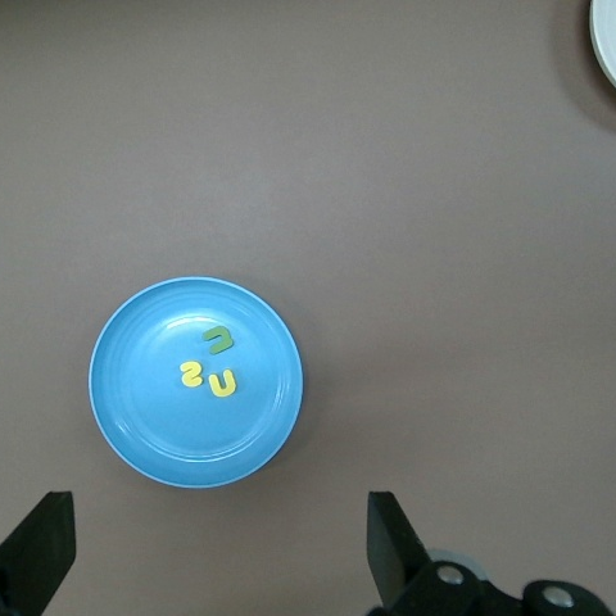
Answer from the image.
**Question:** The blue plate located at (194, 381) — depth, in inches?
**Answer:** I'd say 18.7in.

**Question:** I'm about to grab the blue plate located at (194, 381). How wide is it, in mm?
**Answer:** 198mm, roughly.

